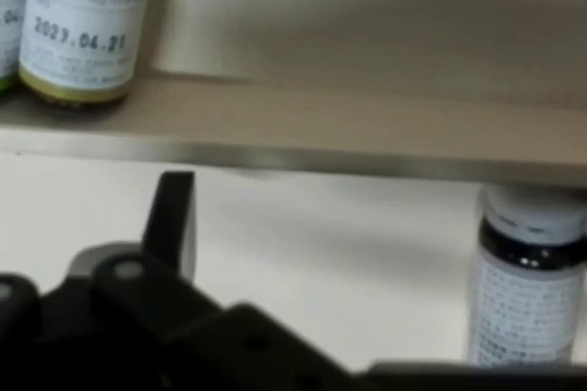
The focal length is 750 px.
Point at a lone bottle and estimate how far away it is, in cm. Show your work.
Position in the image: (529, 293)
Edge pixels: (473, 273), (582, 284)
Span in pixels = sqrt((582 - 473)^2 + (284 - 273)^2) = 110 px
Real span: about 2.5 cm
Distance from the camera = focal length * real span / span in pixels = 750 * 2.5 / 110 = 17.0 cm
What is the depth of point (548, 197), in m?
0.162
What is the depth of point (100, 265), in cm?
11.6
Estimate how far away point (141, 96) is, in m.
0.169
